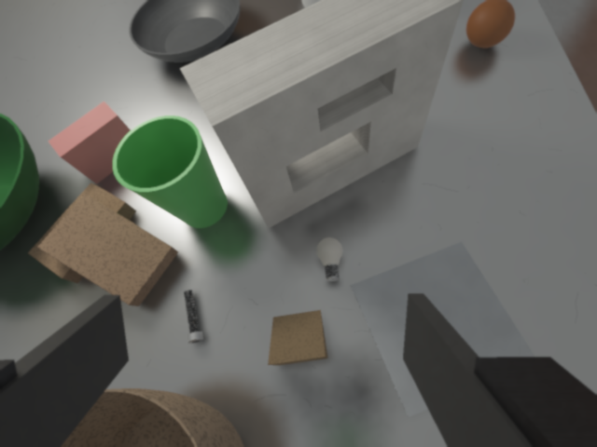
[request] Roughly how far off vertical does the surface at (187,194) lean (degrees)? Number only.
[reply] 7
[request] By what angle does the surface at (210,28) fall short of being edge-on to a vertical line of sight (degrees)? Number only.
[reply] 90
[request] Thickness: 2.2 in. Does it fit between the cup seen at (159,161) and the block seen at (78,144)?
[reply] yes
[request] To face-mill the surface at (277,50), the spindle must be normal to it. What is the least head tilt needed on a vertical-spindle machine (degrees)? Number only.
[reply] 0
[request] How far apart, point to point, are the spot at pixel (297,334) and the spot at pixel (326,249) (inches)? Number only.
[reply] 2.8
